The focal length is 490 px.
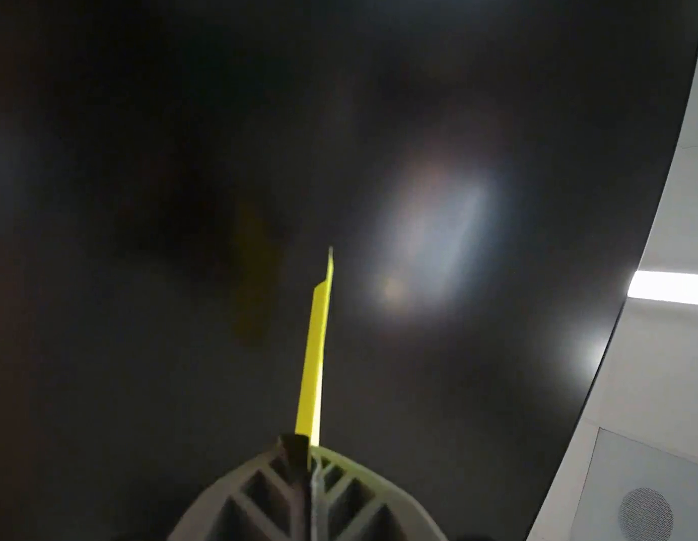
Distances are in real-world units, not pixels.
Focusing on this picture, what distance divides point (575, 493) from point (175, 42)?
2257mm

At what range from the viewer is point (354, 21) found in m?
0.199

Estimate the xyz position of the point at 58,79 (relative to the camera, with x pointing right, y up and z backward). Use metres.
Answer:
(-0.105, 0.072, -0.168)

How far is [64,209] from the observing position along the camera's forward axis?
0.582 ft

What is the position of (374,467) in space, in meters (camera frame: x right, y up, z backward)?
(0.015, -0.100, -0.244)

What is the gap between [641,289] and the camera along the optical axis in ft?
6.297

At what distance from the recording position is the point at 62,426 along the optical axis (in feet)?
0.629

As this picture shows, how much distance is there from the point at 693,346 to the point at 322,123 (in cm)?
198.8

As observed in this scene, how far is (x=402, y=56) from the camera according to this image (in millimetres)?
208

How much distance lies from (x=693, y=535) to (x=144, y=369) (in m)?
2.036

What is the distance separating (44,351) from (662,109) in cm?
31.6

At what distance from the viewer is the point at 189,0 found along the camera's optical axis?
178 mm

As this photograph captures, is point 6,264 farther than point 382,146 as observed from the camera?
No

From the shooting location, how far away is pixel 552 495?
2019 mm

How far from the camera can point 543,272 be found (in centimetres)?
24.7

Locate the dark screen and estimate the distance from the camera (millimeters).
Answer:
(225, 74), 188 millimeters

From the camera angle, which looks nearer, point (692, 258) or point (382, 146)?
point (382, 146)

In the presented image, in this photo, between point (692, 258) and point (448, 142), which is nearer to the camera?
point (448, 142)
